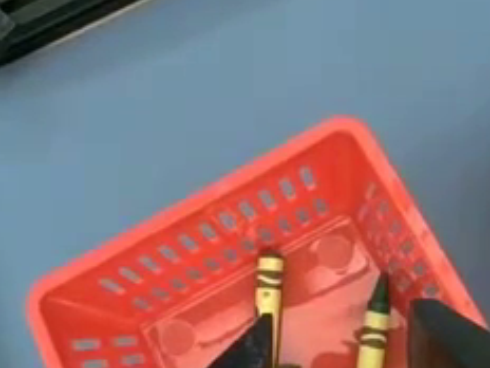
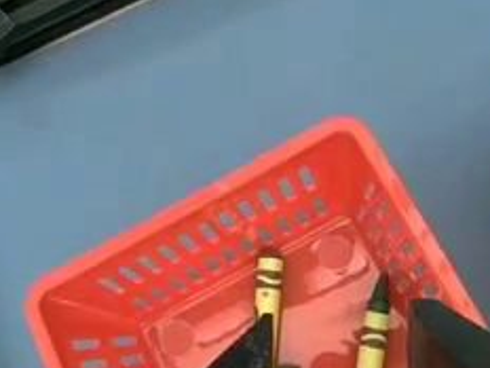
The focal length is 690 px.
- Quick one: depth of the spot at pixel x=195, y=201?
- Approximately 0.202 meters.
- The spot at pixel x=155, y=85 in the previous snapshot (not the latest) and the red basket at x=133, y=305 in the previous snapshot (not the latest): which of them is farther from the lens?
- My answer is the spot at pixel x=155, y=85 in the previous snapshot (not the latest).
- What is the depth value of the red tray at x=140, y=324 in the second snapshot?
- 0.244 meters.
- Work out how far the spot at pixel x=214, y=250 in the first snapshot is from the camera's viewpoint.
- Roughly 0.228 meters.
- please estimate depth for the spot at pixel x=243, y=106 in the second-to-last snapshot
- About 0.269 meters from the camera.
